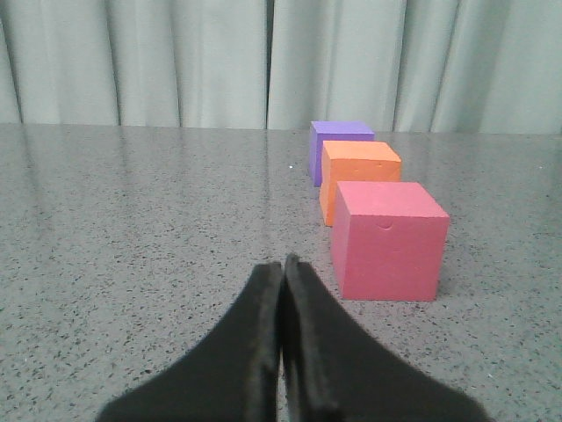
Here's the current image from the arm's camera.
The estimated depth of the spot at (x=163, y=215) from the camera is 390mm.
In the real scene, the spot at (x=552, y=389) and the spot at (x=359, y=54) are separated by 555mm, point to point.
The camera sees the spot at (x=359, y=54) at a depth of 674mm.
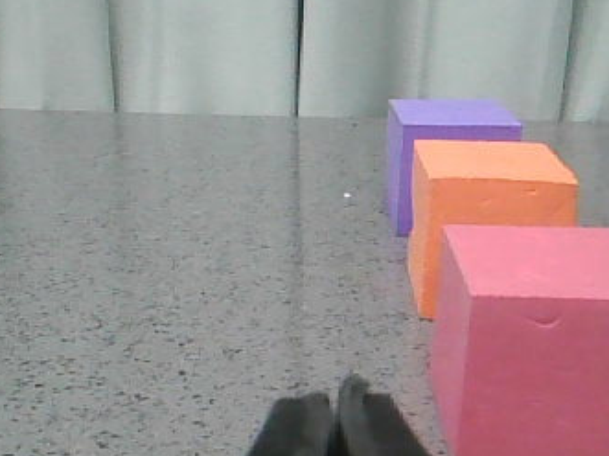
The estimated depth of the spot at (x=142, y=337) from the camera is 358mm.
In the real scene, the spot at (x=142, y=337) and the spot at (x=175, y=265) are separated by 74mm, point to point.
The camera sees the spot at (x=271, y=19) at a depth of 686mm.
